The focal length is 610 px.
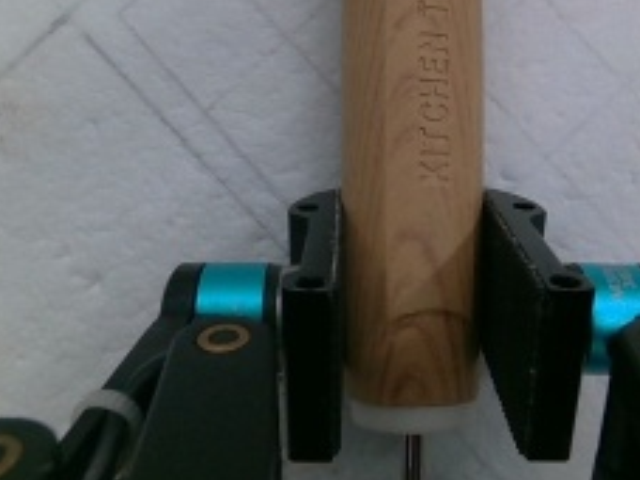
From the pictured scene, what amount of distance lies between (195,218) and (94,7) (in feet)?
0.141

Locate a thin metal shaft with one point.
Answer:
(410,478)

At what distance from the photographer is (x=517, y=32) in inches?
4.26

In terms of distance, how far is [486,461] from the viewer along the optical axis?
0.110m

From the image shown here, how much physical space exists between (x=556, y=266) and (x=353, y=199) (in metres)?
0.028

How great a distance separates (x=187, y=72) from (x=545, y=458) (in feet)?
0.280

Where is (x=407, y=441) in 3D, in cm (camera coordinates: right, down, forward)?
(1.3, 3.1, 9.4)

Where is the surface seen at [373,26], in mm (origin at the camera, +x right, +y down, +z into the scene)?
(7, -29, 81)

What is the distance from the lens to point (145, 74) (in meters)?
0.112

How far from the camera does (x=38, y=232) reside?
0.113m

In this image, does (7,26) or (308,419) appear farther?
(7,26)

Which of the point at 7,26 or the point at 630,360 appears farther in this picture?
the point at 7,26

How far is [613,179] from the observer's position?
0.353ft

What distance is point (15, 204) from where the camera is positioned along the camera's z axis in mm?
113

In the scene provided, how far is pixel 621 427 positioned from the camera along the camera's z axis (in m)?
0.067

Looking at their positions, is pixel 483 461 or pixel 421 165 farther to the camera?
pixel 483 461

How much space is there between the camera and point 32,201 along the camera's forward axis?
11.3cm

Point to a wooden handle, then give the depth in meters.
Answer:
(413,142), 0.080 meters
